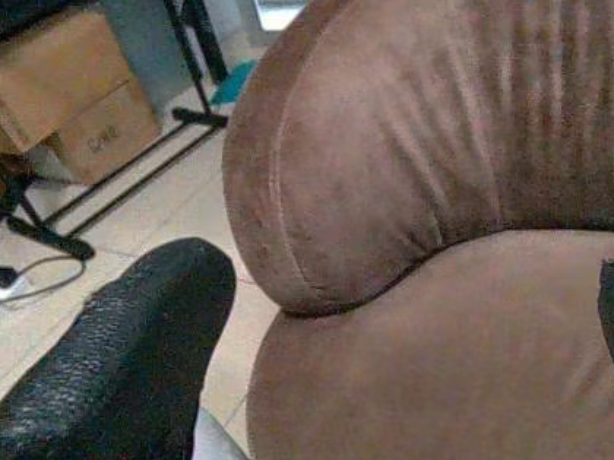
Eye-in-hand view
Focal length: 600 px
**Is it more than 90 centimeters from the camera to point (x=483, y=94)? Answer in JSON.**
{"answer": false}

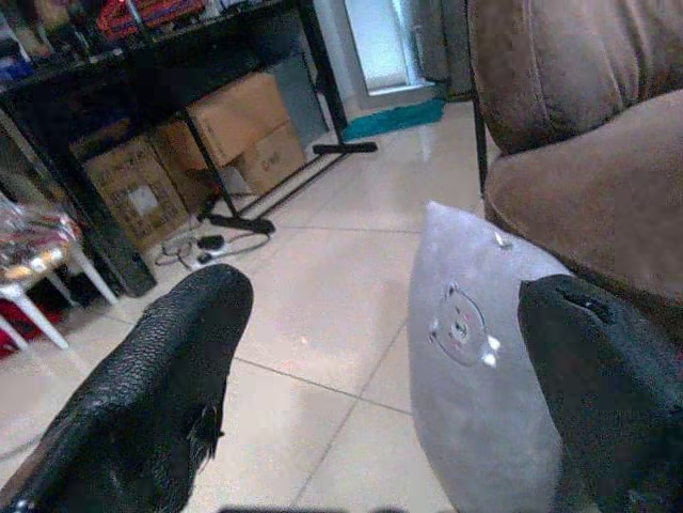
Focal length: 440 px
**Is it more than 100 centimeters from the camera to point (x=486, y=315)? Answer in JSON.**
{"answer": false}

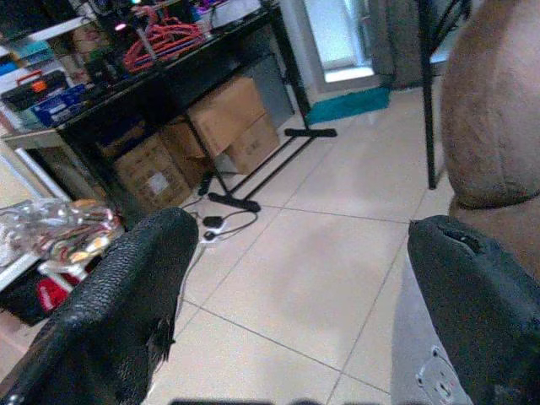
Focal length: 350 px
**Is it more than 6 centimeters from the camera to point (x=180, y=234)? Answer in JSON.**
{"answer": true}

